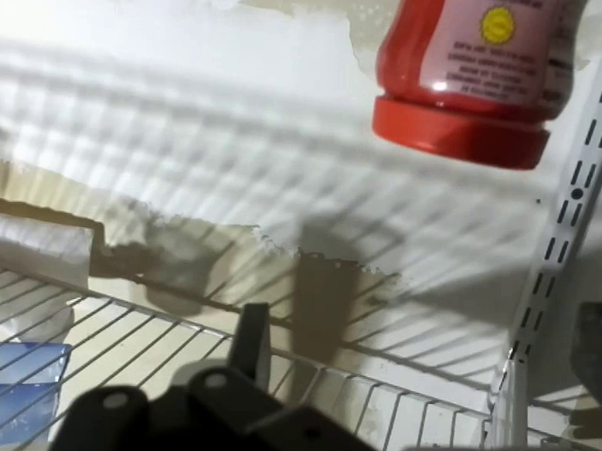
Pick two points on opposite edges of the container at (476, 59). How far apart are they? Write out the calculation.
Physical size: about 6.3 cm
Edges: (389, 29), (571, 73)
Size in pixels = sqrt((571 - 389)^2 + (73 - 29)^2) = 187 px
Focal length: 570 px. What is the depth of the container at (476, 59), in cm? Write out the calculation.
Distance from the camera = focal length * physical size / size in pixels = 570 * 6.3 / 187 = 19.2 cm
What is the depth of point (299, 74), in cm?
50.3
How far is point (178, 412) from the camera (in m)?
0.113
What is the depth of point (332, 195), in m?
0.521
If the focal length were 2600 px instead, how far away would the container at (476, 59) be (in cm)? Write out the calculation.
Distance from the camera = focal length * physical size / size in pixels = 2600 * 6.3 / 187 = 87.6 cm
